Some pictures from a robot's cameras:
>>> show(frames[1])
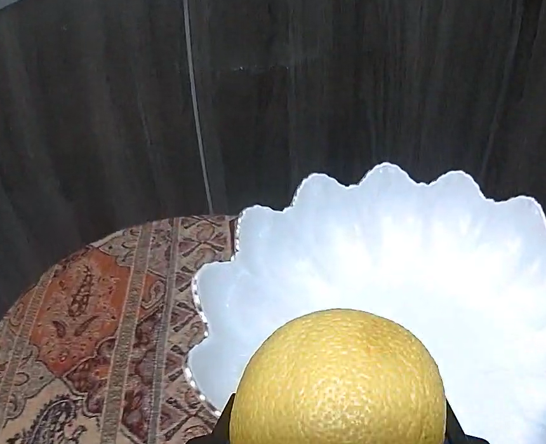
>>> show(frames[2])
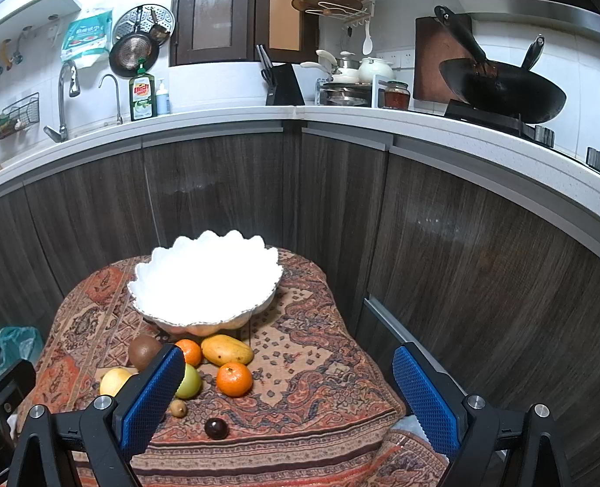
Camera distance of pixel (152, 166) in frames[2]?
approx. 0.619 m
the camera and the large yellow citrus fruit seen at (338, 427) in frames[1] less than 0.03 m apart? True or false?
false
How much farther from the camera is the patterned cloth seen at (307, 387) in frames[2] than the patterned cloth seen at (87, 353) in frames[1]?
0.064 m
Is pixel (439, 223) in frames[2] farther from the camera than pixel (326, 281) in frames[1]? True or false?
true
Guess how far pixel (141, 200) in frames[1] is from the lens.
approx. 0.484 m
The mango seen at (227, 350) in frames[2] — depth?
approx. 0.343 m
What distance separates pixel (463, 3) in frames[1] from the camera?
approx. 0.414 m
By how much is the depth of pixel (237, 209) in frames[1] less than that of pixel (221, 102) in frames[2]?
0.552 m
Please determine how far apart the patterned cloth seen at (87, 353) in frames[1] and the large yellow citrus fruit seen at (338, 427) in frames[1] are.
approx. 0.253 m
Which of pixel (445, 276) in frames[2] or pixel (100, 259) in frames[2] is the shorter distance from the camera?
pixel (445, 276) in frames[2]
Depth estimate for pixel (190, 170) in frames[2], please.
approx. 0.675 m
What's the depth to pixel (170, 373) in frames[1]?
approx. 0.244 m
